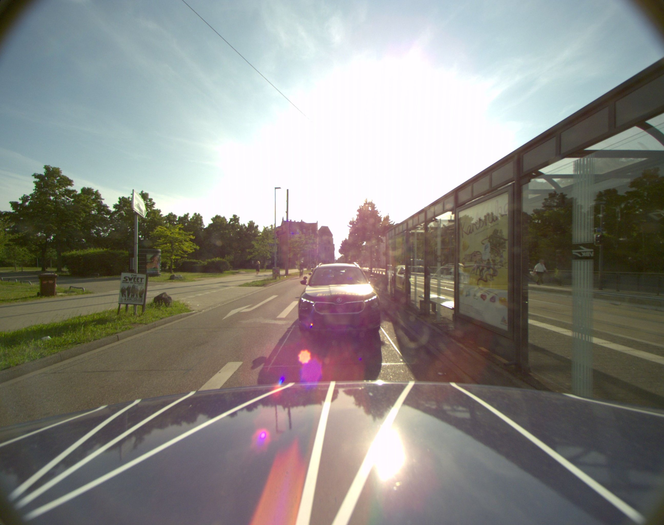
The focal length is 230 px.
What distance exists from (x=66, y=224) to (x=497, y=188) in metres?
47.1

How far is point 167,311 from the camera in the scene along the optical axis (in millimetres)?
7651

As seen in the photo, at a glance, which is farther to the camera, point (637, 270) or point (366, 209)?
point (637, 270)

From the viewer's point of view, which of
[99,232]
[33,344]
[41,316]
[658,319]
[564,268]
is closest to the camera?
[33,344]

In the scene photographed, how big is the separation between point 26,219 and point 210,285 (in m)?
30.2

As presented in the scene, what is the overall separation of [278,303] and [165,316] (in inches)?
156

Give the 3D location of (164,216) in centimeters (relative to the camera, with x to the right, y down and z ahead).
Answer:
(-3405, -976, 4693)

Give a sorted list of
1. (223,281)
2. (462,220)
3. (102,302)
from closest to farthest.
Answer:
(462,220) → (102,302) → (223,281)

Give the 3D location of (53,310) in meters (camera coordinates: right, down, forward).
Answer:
(-9.00, 1.47, 7.50)

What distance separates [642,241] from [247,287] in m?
30.8

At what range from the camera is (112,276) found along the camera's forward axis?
77.6 ft

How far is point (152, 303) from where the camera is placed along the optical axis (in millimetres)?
7928

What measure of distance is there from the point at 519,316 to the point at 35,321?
10831 millimetres

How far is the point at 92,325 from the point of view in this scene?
5949mm

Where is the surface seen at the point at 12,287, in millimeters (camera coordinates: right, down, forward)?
(-19385, 1365, 14089)

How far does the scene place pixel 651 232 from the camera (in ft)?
58.0

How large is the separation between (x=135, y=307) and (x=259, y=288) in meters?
10.1

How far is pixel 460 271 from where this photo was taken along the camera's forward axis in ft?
12.6

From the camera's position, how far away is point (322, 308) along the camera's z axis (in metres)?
4.52

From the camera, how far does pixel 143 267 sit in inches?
832

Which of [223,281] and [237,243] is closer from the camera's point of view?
[223,281]

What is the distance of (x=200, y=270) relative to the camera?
35476 mm
